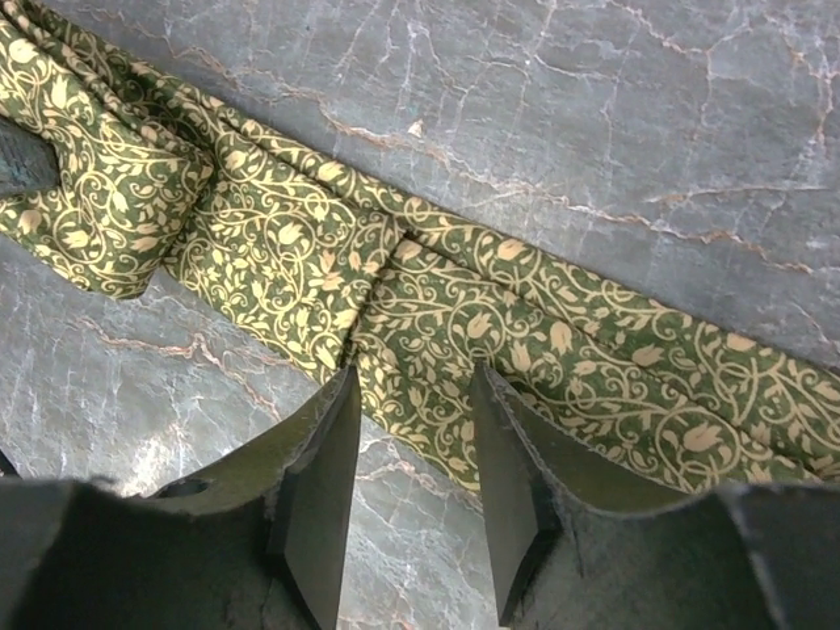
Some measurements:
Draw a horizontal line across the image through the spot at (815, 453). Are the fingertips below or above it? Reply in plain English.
In the image, the fingertips are above the spot at (815, 453).

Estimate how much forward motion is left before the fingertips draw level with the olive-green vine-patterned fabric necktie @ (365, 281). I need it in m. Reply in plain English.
In the gripper's forward direction, the gap from the tips to the olive-green vine-patterned fabric necktie measures 0.026 metres.

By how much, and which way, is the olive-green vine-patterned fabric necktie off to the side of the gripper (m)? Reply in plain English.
Centering the tool tip on the olive-green vine-patterned fabric necktie calls for a sideways translation of 0.014 metres left.

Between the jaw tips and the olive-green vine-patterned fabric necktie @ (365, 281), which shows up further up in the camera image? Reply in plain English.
The olive-green vine-patterned fabric necktie @ (365, 281) is further up in the camera image.

